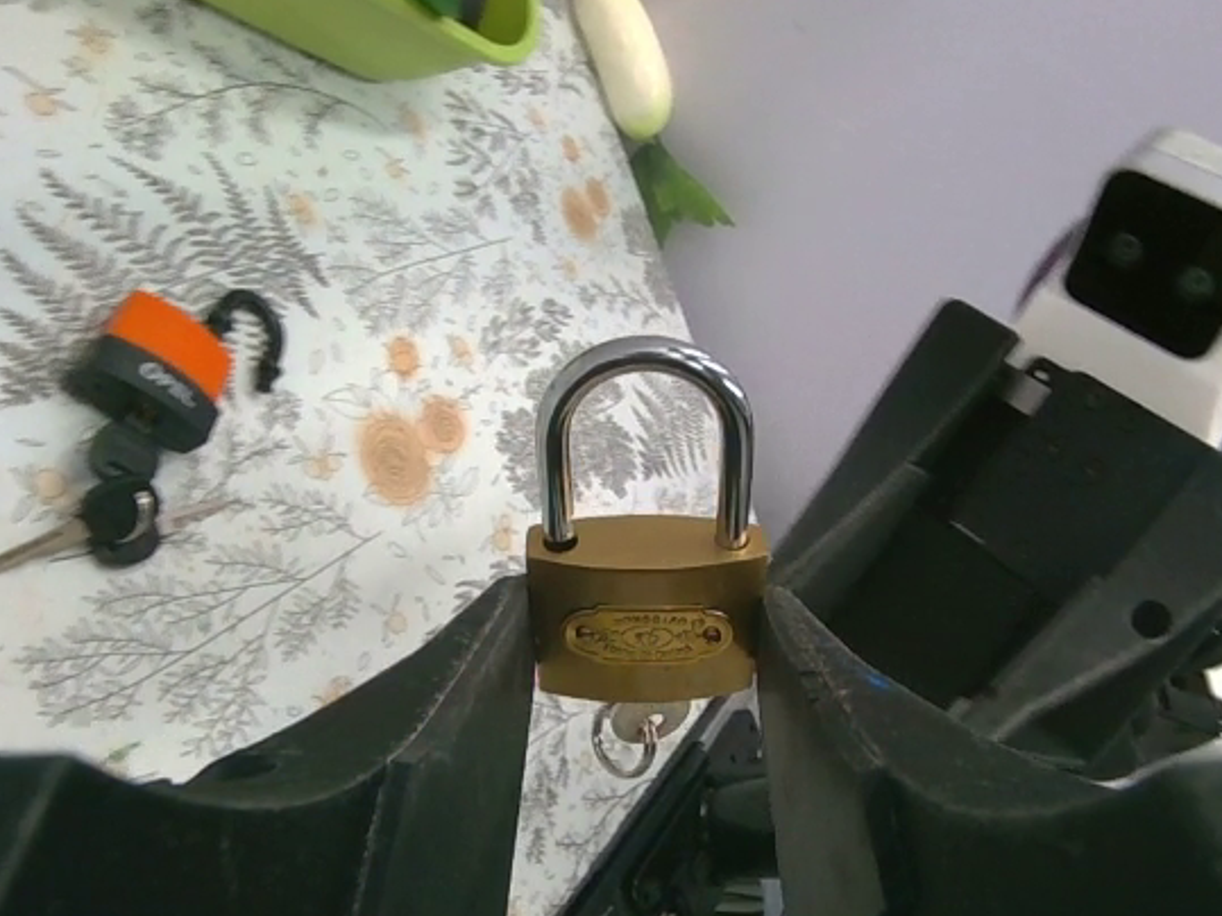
Quick one: is the brass padlock at 642,599 under 2.5 in wide? Answer: Yep
What's the straight distance from the key at 114,511 over to the shackle at 597,363? Tell me briefly. Answer: 9.1 in
Which is closer to where the photo was taken from, the brass padlock at 642,599 or the key at 114,511? Tell me briefly. Answer: the brass padlock
How far away does the shackle at 597,363 sit from the point where this was shot? Tell me briefly. Answer: Around 4.8 in.
